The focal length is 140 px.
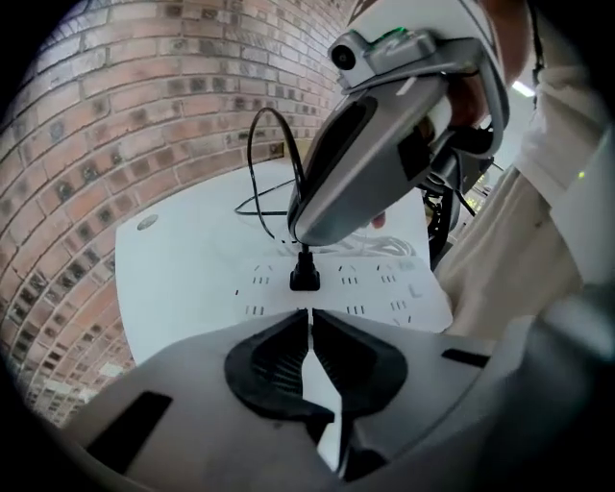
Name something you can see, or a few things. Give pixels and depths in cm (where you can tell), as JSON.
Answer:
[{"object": "plug", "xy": [305, 277]}, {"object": "strip", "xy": [404, 292], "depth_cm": 12.6}]

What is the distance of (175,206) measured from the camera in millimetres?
272

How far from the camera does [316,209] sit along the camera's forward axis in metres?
0.064

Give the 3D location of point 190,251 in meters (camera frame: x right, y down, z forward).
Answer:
(-0.178, 0.014, 0.184)

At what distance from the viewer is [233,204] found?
0.286 metres

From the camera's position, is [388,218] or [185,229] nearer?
[185,229]

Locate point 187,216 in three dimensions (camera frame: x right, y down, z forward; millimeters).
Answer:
(-248, -52, 245)

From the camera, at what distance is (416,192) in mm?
458

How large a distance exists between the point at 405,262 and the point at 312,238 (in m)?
0.144

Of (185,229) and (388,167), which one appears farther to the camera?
(185,229)

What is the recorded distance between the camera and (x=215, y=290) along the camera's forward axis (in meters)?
0.146

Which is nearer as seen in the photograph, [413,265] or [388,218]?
[413,265]

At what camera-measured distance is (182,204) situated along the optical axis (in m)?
0.279

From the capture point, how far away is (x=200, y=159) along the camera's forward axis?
0.337 meters

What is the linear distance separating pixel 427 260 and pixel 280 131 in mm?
685

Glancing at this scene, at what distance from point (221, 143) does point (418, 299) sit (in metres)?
0.589

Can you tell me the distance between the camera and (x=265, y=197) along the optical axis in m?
0.314

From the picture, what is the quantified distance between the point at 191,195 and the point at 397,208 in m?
0.535
